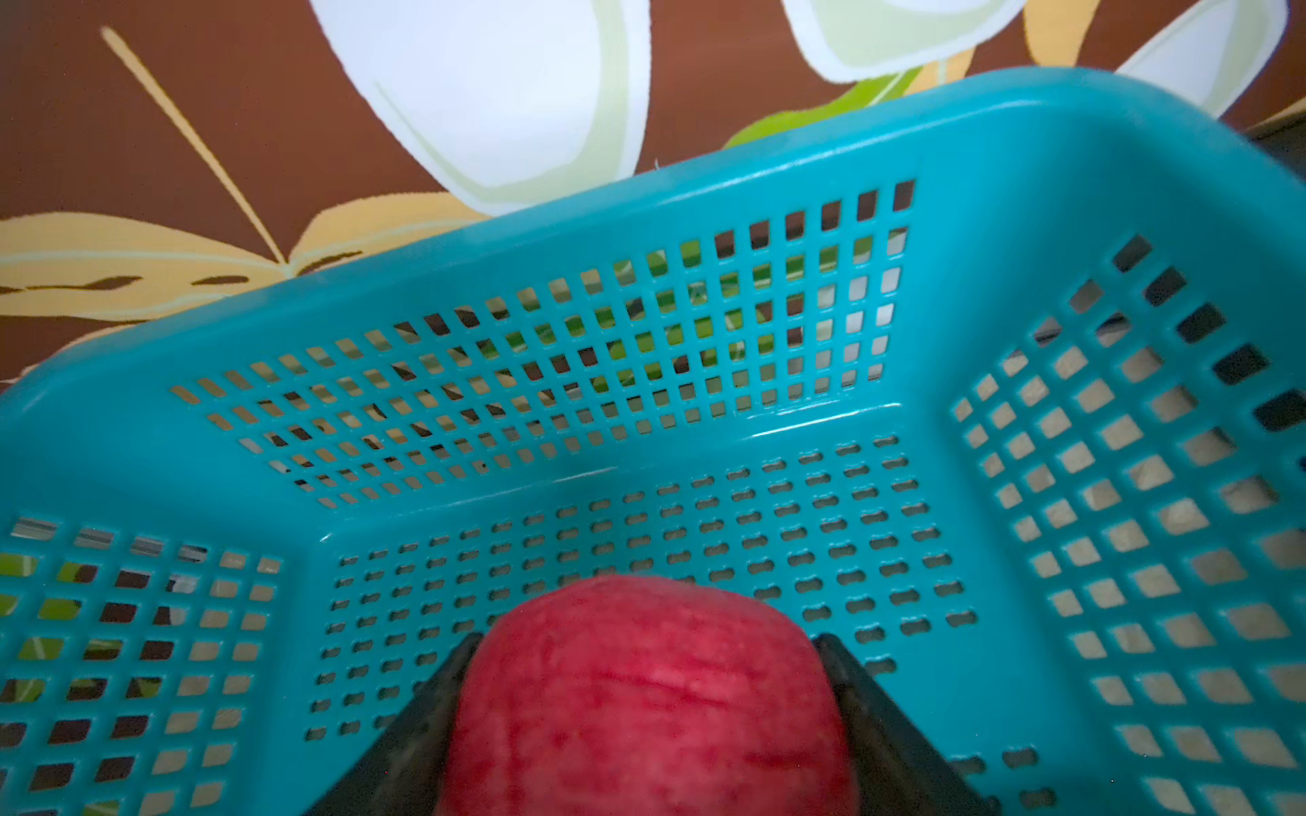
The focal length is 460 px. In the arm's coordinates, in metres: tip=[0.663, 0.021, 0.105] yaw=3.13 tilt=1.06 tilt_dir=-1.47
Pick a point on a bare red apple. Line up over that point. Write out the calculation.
Bare red apple: pixel (645, 721)
Spot straight below the gripper: (650, 661)
Gap right in the picture: about 0.007 m
Gap up in the picture: about -0.010 m
Picture right, in the arm's axes = (cos(yaw), sin(yaw)) = (cos(3.13), sin(3.13)) = (-1.000, 0.012)
Picture up, in the arm's axes = (-sin(yaw), cos(yaw)) = (-0.012, -1.000)
Move = gap right * picture right + gap up * picture up = 0.007 * (-1.000, 0.012) + (-0.010) * (-0.012, -1.000) = (-0.007, 0.010) m
Target = tip + move = (0.663, 0.021) + (-0.007, 0.010) = (0.656, 0.031) m
Length of the move = sqrt((-0.007)^2 + 0.010^2) = 0.012 m
Lined up to begin with (within 0.02 m)? 0.012 < 0.02, so yes
